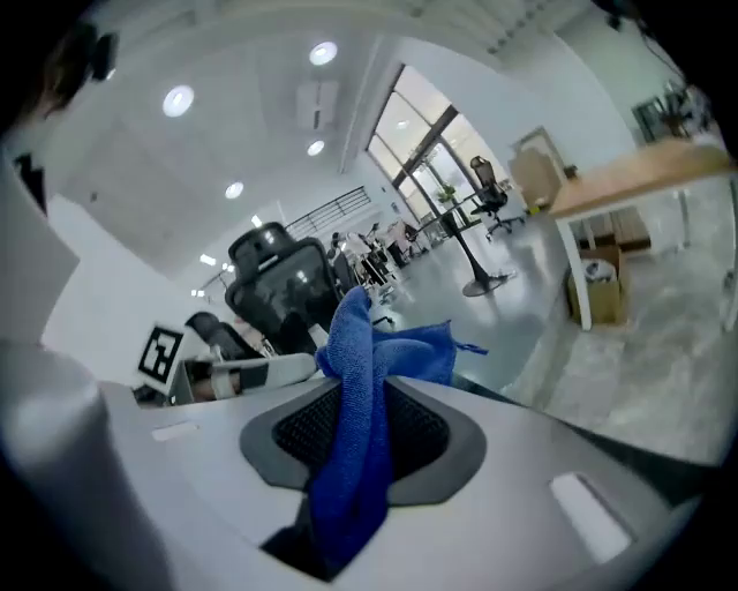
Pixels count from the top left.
<question>what is distance between the cloth at (359,405) and the spot at (258,281)</question>
<answer>Approx. 0.80 m</answer>
<question>Given the cloth at (359,405) and the spot at (519,311), return the one closer to the camera.</question>
<answer>The cloth at (359,405)</answer>
<question>How far away does the spot at (338,165) sit from the point where this was shot?</question>
<answer>Approx. 5.82 m</answer>
<question>Compute the depth of the spot at (367,405) in camera coordinates.</question>
<answer>Approx. 0.09 m</answer>
<question>How far from the spot at (519,311) is the spot at (510,245)?</question>
<answer>Approx. 1.45 m</answer>
